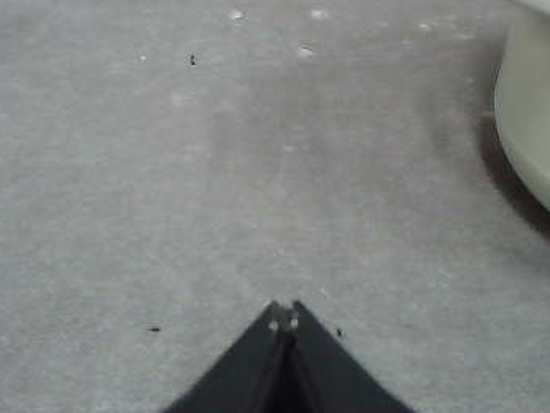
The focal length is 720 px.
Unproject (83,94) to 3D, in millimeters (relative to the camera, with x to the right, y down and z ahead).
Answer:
(-117, -69, 442)

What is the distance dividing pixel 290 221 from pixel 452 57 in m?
0.217

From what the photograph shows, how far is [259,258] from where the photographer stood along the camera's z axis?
12.66 inches

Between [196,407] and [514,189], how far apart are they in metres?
0.304

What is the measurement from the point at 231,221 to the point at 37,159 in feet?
0.382

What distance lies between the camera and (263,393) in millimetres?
99

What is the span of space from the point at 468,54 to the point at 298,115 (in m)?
0.147

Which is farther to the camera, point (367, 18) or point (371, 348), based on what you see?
point (367, 18)

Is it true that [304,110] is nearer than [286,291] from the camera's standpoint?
No

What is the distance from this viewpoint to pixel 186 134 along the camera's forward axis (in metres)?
0.407

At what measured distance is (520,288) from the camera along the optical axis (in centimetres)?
30.7

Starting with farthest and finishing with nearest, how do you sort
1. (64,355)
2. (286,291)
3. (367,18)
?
(367,18)
(286,291)
(64,355)

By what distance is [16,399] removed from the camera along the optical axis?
10.23 inches

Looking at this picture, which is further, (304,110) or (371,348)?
(304,110)

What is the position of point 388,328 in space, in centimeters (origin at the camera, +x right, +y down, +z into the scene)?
(4.5, 4.8, 28.9)

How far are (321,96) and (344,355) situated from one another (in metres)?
0.349

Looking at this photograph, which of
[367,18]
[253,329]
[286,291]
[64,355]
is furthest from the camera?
[367,18]

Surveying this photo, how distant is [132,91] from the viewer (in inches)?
17.61

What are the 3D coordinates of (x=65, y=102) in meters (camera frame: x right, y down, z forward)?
(-0.125, -0.063, 0.434)

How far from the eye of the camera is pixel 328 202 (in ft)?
1.170

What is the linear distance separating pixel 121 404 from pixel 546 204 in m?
0.201

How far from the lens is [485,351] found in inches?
10.99

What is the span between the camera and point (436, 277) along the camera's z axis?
31.3 cm
